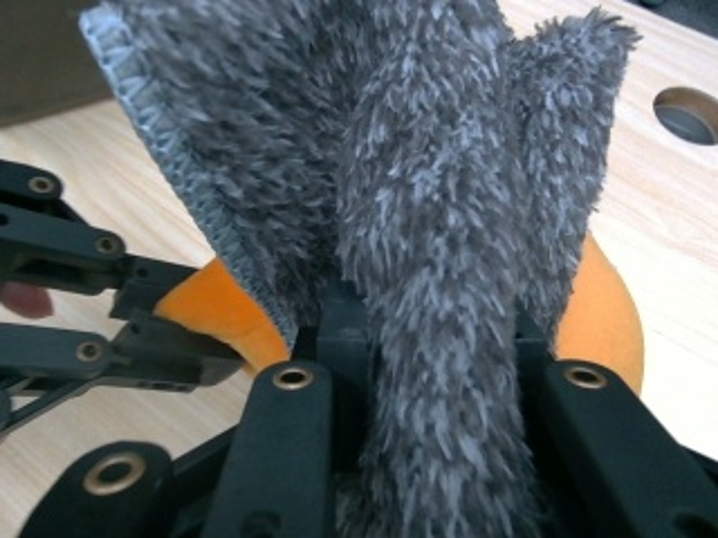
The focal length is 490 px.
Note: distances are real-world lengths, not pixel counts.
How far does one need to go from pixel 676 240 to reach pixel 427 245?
244mm

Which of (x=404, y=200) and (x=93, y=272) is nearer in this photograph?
(x=404, y=200)

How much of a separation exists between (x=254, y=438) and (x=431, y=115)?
56 mm

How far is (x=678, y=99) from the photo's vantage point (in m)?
0.317

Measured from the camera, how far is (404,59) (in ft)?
0.272

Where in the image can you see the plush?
(218, 303)

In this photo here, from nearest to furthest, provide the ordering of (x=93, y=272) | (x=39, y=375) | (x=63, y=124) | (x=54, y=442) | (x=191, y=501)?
(x=191, y=501) < (x=39, y=375) < (x=93, y=272) < (x=54, y=442) < (x=63, y=124)

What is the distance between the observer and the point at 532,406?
0.248 feet

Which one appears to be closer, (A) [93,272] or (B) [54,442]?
(A) [93,272]

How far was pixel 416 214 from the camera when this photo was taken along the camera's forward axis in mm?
76

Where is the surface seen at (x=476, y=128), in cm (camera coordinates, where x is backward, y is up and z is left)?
(-7.8, 2.3, -1.9)

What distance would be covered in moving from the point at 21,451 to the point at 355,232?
196mm

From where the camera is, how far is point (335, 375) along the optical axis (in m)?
0.075

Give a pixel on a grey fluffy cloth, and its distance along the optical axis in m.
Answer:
(431, 169), 0.077 m

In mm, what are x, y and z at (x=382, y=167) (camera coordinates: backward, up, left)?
(-82, 17, -4)

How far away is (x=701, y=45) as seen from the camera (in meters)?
0.335

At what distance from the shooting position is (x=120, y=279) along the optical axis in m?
0.139

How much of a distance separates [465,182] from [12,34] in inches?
10.54

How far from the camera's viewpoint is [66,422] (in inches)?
8.03
